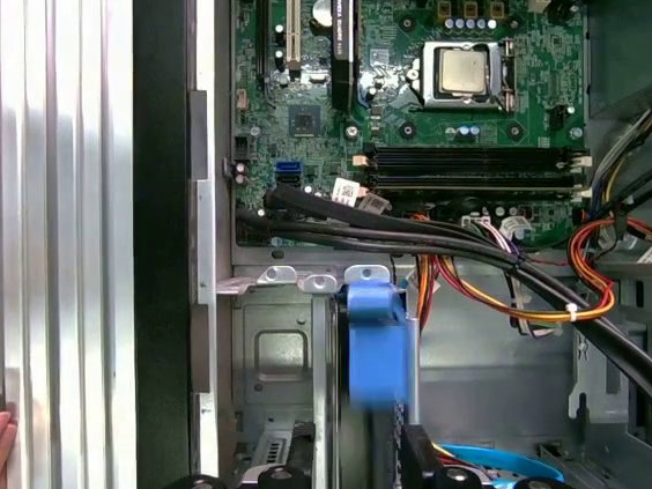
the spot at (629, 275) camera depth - 27 centimeters
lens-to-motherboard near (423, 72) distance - 31 centimeters
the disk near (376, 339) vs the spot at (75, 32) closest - the disk near (376, 339)
